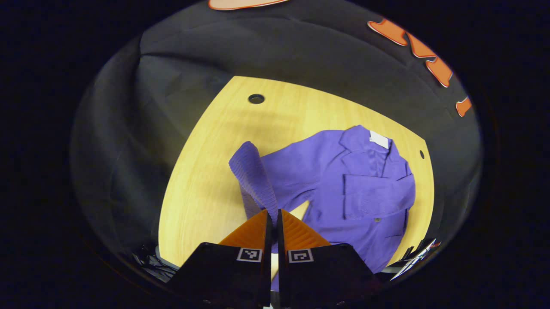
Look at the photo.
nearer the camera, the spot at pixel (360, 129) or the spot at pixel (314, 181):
The spot at pixel (314, 181).
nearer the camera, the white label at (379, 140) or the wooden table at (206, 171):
The wooden table.
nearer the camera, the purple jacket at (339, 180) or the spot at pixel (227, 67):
The purple jacket at (339, 180).
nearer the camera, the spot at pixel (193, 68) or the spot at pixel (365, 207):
The spot at pixel (365, 207).
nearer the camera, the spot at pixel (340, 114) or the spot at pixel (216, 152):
The spot at pixel (216, 152).
